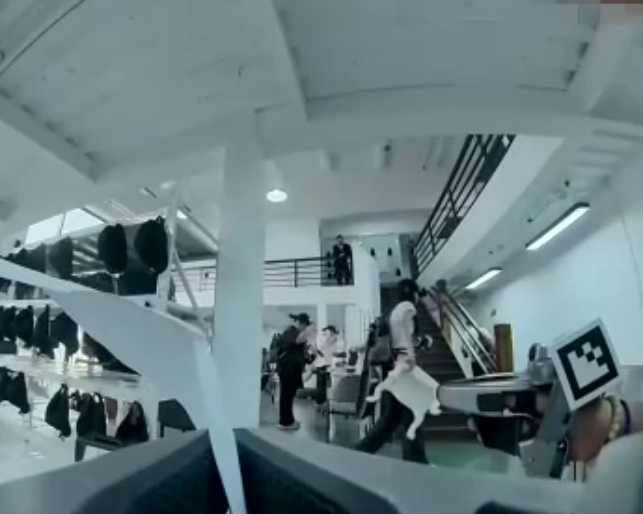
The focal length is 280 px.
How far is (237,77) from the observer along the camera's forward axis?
5.301 ft

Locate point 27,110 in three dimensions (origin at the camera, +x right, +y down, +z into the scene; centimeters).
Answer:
(-202.6, -122.5, 122.9)

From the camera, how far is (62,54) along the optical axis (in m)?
1.038

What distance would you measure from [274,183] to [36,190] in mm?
4978

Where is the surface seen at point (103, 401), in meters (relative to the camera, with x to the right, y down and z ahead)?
(-0.898, 0.627, 0.852)

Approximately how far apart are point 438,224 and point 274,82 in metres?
4.758

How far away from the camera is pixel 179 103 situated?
168.9 cm

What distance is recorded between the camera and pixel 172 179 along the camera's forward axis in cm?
205.7

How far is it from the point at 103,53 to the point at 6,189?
233.6cm

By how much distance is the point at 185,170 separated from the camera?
198.4 cm

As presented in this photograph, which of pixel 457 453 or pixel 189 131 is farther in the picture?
pixel 457 453

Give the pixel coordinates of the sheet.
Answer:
(226, 438)

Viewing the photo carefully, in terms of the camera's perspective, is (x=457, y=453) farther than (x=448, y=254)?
No

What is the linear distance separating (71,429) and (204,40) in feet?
7.256

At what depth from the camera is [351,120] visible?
180.2 centimetres

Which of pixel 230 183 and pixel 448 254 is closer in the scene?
pixel 230 183

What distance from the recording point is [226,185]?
5.625 ft

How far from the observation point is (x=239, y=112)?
6.227ft
